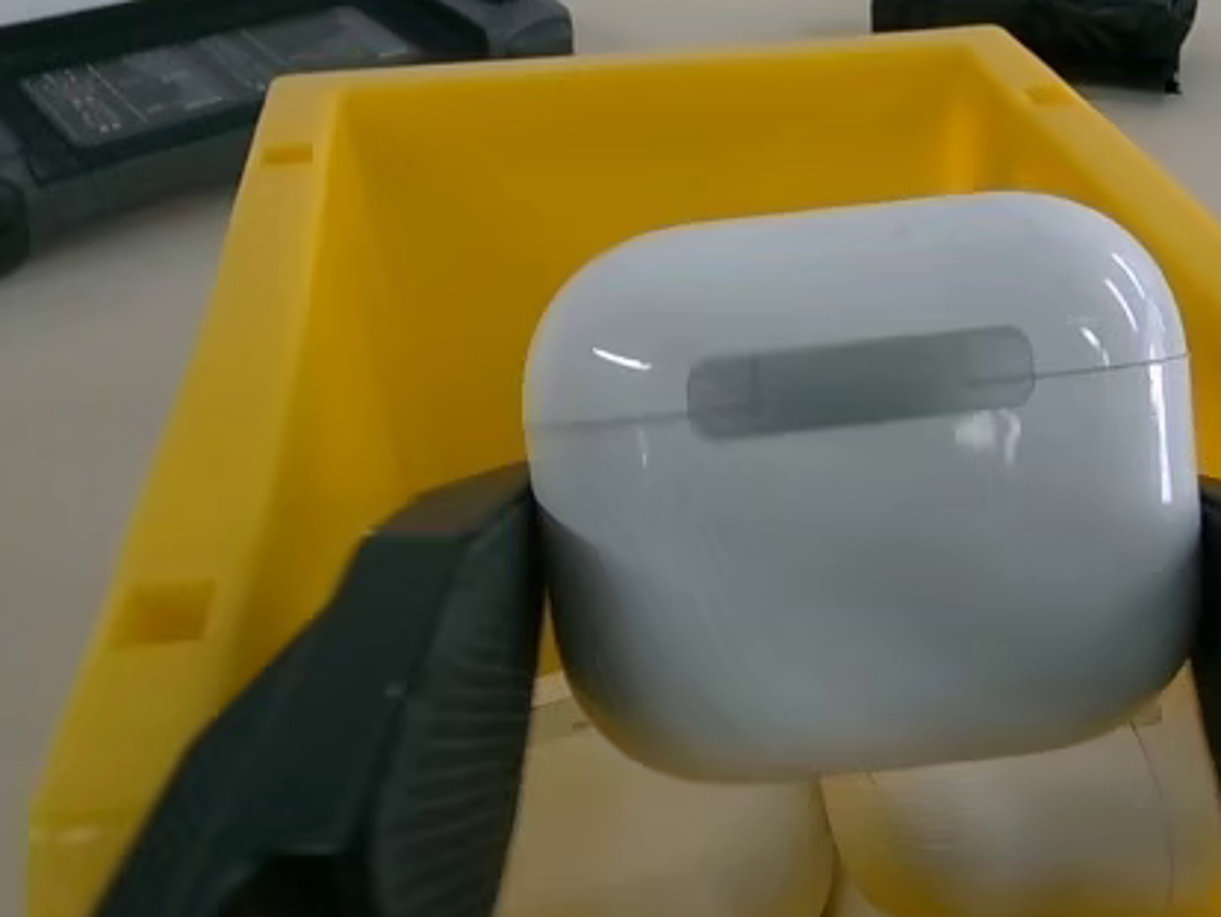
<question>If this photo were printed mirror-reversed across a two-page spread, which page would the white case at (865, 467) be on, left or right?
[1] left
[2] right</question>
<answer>1</answer>
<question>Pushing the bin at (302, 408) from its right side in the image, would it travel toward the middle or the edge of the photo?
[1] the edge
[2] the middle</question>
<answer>1</answer>
